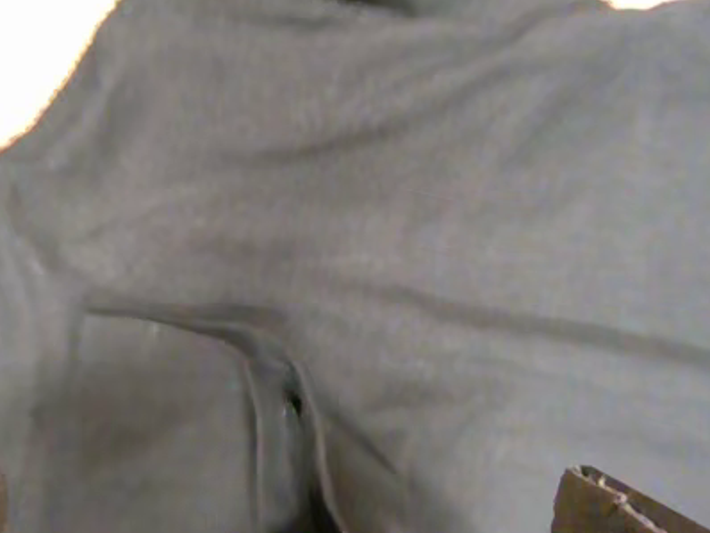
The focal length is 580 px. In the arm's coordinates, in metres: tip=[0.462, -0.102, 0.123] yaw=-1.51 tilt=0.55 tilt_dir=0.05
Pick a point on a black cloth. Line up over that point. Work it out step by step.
Black cloth: at (402, 234)
Going straight down, the gripper lands at: (278, 402)
Gap right in the image ≈ 0.047 m
Gap up in the image ≈ 0.065 m
Image right, in the arm's axes = (cos(yaw), sin(yaw)) = (cos(-1.51), sin(-1.51)) = (0.061, -0.998)
Image up, in the arm's axes = (-sin(yaw), cos(yaw)) = (0.998, 0.061)
Move = gap right × image right + gap up × image up = 0.047 × (0.061, -0.998) + 0.065 × (0.998, 0.061) = (0.068, -0.043) m
New position = tip + move = (0.462, -0.102) + (0.068, -0.043) = (0.530, -0.145) m
Distance to move = √(0.068² + (-0.043)²) = 0.080 m
Already lined up (within 0.02 m)? 0.080 ≥ 0.02, so no
